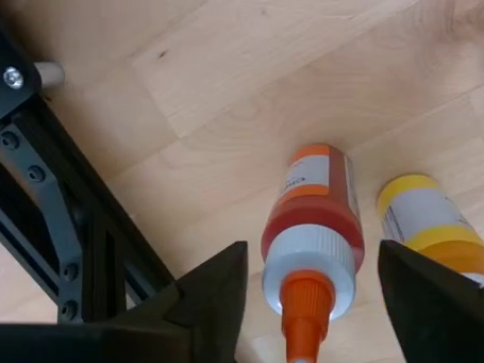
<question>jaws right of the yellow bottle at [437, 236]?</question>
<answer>No</answer>
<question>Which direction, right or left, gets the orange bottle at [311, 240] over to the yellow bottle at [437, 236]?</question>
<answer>Right</answer>
